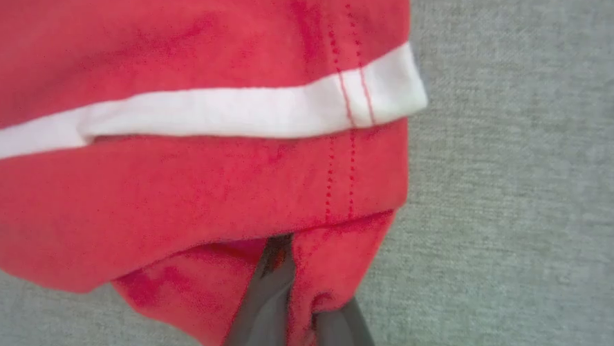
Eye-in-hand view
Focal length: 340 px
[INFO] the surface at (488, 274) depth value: 3.8 inches.
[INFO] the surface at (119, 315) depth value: 4.6 inches.
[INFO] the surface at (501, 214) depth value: 3.8 inches.
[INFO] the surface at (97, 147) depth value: 4.2 inches.
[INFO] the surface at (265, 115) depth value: 3.8 inches.
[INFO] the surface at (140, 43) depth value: 4.1 inches.
